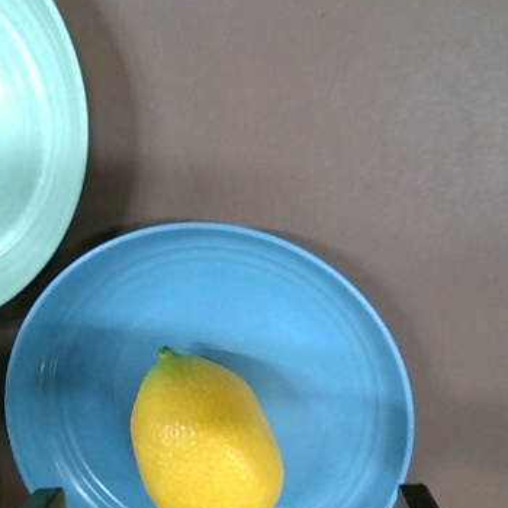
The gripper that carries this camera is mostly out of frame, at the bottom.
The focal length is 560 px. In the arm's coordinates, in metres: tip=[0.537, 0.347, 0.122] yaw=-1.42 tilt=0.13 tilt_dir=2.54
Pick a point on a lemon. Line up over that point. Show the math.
Lemon: at (206, 452)
Spot straight below the gripper: (267, 361)
Error right in the picture ≈ -0.020 m
Error up in the picture ≈ -0.021 m
Picture right, in the arm's axes = (cos(yaw), sin(yaw)) = (cos(-1.42), sin(-1.42)) = (0.150, -0.989)
Picture up, in the arm's axes = (-sin(yaw), cos(yaw)) = (0.989, 0.150)
Move = error right * picture right + error up * picture up = -0.020 * (0.150, -0.989) + (-0.021) * (0.989, 0.150) = (-0.024, 0.017) m
Goal = tip + move = (0.537, 0.347) + (-0.024, 0.017) = (0.513, 0.364) m
Length of the move = sqrt((-0.024)^2 + 0.017^2) = 0.029 m
Lined up before the move (within 0.02 m)? 0.029 >= 0.02, so no
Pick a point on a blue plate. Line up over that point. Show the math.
Blue plate: at (230, 293)
Spot straight below the gripper: (267, 361)
Error right in the picture ≈ -0.017 m
Error up in the picture ≈ 0.034 m
Picture right, in the arm's axes = (cos(yaw), sin(yaw)) = (cos(-1.42), sin(-1.42)) = (0.150, -0.989)
Picture up, in the arm's axes = (-sin(yaw), cos(yaw)) = (0.989, 0.150)
Move = error right * picture right + error up * picture up = -0.017 * (0.150, -0.989) + 0.034 * (0.989, 0.150) = (0.031, 0.022) m
Goal = tip + move = (0.537, 0.347) + (0.031, 0.022) = (0.568, 0.369) m
Length of the move = sqrt(0.031^2 + 0.022^2) = 0.038 m
Lined up before the move (within 0.02 m)? 0.038 >= 0.02, so no
